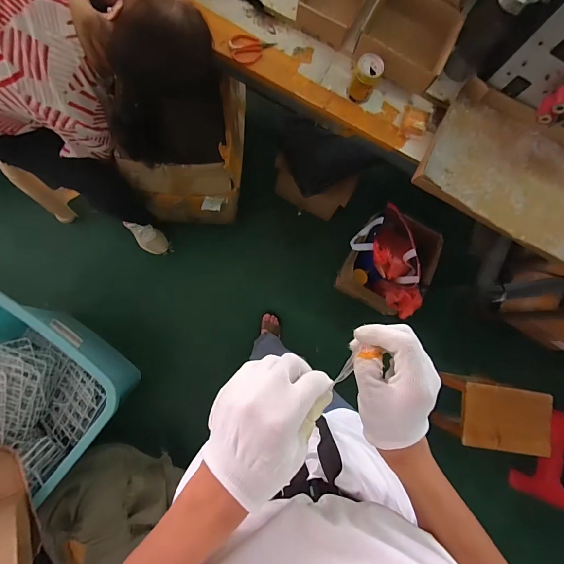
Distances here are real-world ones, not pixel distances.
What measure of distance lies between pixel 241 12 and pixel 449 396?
1.604 meters

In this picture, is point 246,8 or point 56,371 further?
point 56,371

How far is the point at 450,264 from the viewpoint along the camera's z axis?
4.499 feet

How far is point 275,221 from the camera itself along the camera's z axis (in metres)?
1.374

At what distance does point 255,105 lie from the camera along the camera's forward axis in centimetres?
124.1

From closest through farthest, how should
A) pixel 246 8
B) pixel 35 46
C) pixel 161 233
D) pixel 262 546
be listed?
1. pixel 262 546
2. pixel 35 46
3. pixel 246 8
4. pixel 161 233

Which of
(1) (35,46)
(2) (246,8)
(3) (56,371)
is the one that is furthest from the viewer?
(3) (56,371)

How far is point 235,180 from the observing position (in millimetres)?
1034

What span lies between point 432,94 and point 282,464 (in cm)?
89.4

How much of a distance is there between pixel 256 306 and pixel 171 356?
15.67 inches

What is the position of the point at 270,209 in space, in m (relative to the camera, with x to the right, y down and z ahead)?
(-0.050, -0.305, 1.379)

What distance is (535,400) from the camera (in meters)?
1.032

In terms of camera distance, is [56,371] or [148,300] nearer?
[56,371]

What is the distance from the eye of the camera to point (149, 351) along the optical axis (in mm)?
1348

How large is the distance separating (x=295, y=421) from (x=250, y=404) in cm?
3.7

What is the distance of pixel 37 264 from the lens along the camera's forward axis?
134.1 cm

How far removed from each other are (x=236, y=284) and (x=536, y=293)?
1083mm

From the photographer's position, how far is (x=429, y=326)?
1.408 metres

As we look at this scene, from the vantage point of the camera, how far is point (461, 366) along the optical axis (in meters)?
1.395

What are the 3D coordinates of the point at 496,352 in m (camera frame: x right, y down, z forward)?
(0.874, 0.286, 1.328)

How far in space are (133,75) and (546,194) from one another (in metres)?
0.953

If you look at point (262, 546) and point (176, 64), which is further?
point (176, 64)

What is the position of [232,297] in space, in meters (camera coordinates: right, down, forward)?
(-0.203, 0.062, 1.327)
